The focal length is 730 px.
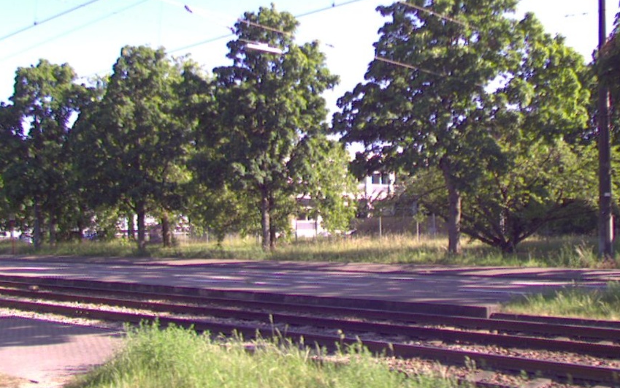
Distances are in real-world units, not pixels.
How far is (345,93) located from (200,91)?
1077 cm

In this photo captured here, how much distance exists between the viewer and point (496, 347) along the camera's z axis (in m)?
10.2

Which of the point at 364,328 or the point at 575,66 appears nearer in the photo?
the point at 364,328

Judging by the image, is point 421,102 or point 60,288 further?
point 421,102

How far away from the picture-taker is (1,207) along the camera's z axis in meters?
61.7

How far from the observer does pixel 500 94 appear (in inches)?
1229

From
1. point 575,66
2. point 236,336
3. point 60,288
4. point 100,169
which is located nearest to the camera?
point 236,336

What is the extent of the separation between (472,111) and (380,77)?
14.2 feet

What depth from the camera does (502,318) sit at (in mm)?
12808

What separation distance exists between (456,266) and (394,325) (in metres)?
16.3

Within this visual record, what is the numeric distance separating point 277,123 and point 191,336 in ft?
81.8

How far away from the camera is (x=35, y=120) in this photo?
55930mm

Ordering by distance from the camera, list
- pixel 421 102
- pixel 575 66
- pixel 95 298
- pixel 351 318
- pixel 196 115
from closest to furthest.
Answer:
pixel 351 318, pixel 95 298, pixel 575 66, pixel 421 102, pixel 196 115

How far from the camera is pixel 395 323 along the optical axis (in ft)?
43.4

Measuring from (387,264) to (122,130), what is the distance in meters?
21.3

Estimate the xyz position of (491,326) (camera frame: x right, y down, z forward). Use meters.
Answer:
(3.06, 2.16, 12.14)

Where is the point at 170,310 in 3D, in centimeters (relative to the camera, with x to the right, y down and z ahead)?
(-298, 241, 1552)

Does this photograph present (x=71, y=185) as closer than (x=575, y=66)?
No

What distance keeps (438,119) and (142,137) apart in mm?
23115

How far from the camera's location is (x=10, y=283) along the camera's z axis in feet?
77.8

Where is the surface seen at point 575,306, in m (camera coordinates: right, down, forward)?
(4.63, 1.90, 12.54)

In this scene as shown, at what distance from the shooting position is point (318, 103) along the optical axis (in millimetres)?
37884

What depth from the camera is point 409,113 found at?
28673 millimetres
